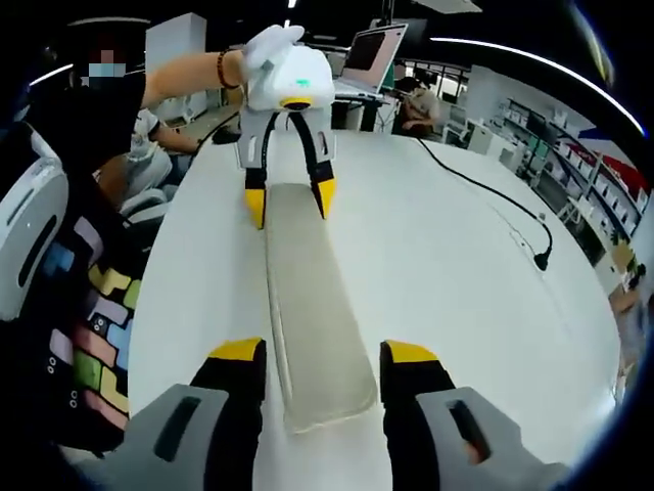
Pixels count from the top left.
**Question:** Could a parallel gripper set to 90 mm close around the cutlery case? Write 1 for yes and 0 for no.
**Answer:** 1

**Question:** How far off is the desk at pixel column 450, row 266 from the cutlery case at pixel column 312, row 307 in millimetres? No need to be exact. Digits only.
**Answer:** 186

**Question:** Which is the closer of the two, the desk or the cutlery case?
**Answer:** cutlery case

